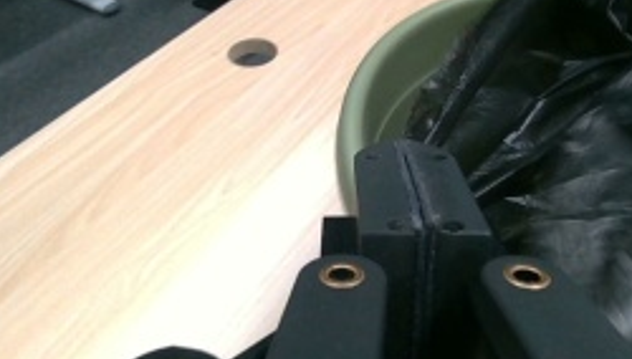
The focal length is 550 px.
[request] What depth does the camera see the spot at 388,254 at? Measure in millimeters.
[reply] Approx. 83 millimeters.
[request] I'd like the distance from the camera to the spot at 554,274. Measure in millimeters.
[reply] Approx. 72 millimeters.
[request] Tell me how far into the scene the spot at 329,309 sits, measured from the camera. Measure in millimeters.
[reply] Approx. 68 millimeters.
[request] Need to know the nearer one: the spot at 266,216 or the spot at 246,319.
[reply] The spot at 246,319.
